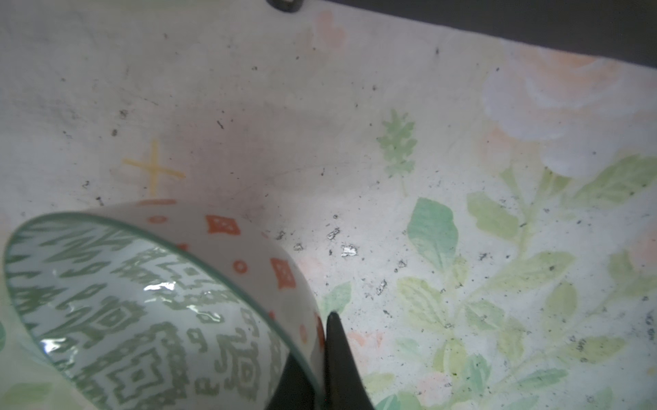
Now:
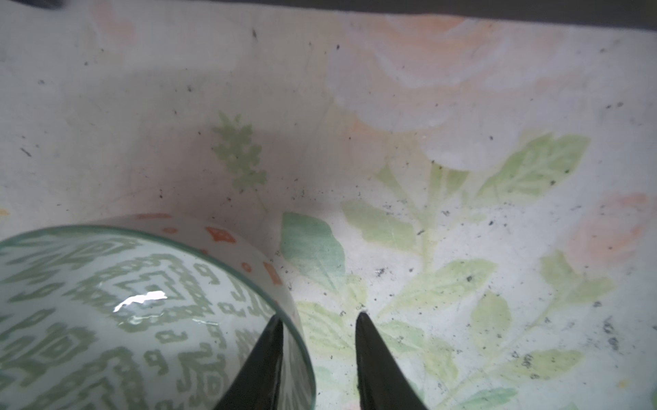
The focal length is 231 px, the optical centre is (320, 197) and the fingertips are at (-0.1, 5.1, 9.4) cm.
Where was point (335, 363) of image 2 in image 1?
[423, 336]
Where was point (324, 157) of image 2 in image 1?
[464, 155]
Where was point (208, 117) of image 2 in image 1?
[382, 112]
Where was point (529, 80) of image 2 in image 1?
[631, 111]
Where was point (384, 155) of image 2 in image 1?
[511, 158]
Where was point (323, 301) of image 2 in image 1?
[430, 278]
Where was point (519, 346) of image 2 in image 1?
[577, 331]
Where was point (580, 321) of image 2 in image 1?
[629, 312]
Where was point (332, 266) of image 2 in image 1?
[445, 248]
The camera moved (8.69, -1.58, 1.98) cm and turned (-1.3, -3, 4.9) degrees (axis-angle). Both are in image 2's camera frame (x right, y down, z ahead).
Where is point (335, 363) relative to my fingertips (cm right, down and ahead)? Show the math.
In image 1: (423, 336)
Lens distortion: small
Corrected for the turn = (423, 336) rotated by (1.3, 3, -4.9) degrees = (448, 323)
Shift in x = 448 - 335 = 113 px
Pixels from centre = 448 - 320 = 128 px
Depth = (focal length × move right - pixels from centre × move ahead) / shift = (231 × 8.69 - 128 × 1.98) / 113 = (2007.39 - 253.44) / 113 = 1753.95 / 113 = 15.5 cm
Right of the camera ≈ 1.0 cm
Down from the camera ≈ 10.4 cm
From the fingertips = (right, down, depth) - fingertips = (1.0, 10.4, 15.5) - (-0.1, 5.1, 9.4) = (1.1, 5.3, 6.1) cm
Between the fingers? no
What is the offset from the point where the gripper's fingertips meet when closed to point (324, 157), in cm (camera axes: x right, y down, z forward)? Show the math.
In image 1: (464, 155)
Lens distortion: small
Corrected for the turn = (464, 155) rotated by (1.3, 3, -4.9) degrees = (478, 135)
Shift in x = 478 - 324 = 154 px
Pixels from centre = 478 - 320 = 158 px
Depth = (focal length × move right - pixels from centre × move ahead) / shift = (231 × 8.69 - 158 × 1.98) / 154 = (2007.39 - 312.84) / 154 = 1694.55 / 154 = 11.0 cm
Right of the camera = (x - centre x) × depth / focal length = (324 - 320) × 11.0 / 231 = 0.2 cm
Down from the camera = (y - centre y) × depth / focal length = (157 - 197) × 11.0 / 231 = -1.9 cm
From the fingertips = (right, down, depth) - fingertips = (0.2, -1.9, 11.0) - (-0.1, 5.1, 9.4) = (0.3, -7.0, 1.6) cm
Between the fingers? no
